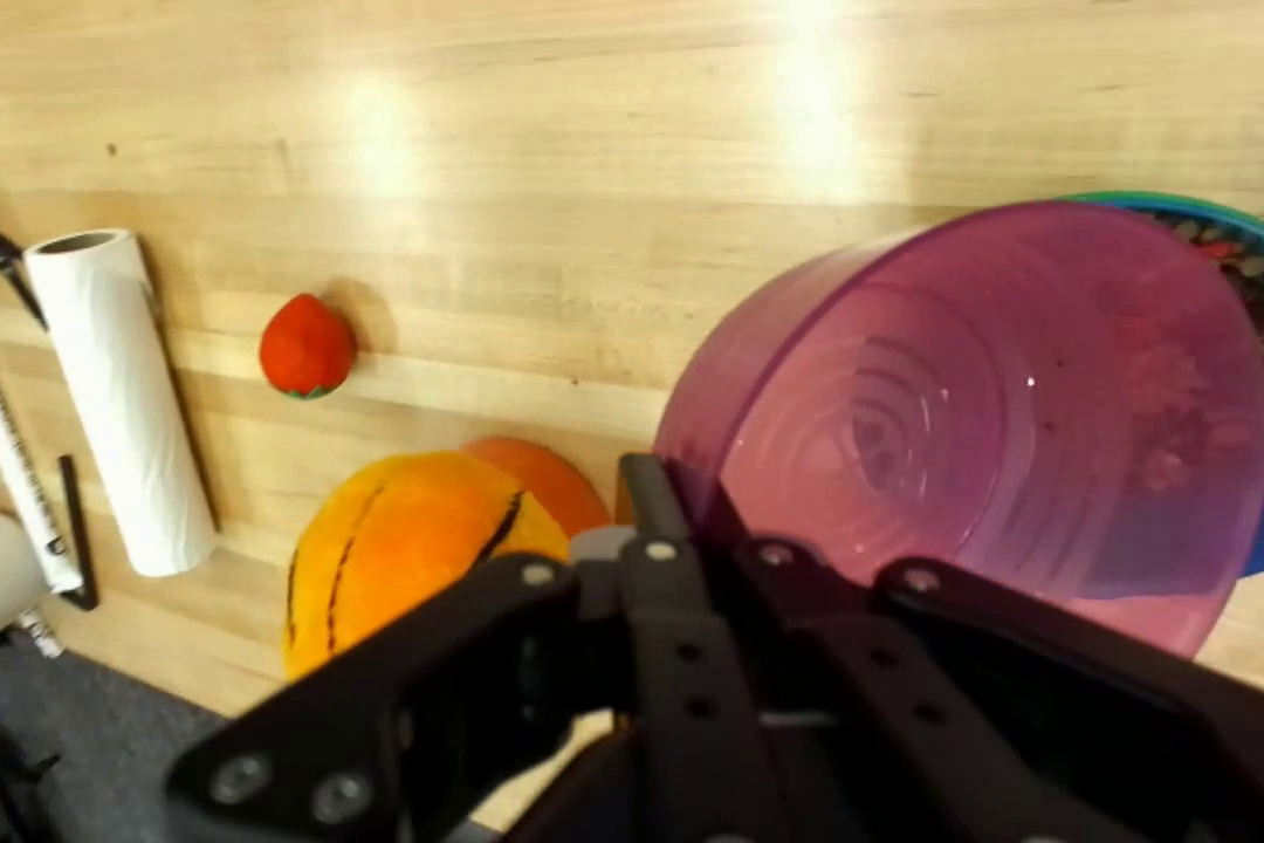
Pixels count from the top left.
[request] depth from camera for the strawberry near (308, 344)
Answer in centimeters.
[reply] 40.4 centimeters from the camera.
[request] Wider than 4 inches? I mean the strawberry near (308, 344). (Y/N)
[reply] N
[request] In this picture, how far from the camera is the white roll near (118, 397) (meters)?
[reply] Estimated at 0.484 meters.
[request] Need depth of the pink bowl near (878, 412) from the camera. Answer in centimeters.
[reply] Approximately 20.7 centimeters.
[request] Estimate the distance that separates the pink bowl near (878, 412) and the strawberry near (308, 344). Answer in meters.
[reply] 0.272 meters
